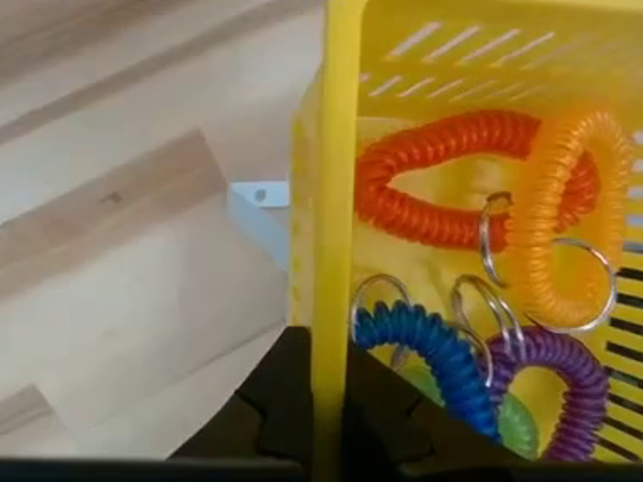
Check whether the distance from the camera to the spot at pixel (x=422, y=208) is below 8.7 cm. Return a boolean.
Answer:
false
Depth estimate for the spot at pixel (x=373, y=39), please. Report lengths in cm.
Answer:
10.2 cm
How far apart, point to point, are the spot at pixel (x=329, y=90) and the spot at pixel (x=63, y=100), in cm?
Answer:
24.6 cm
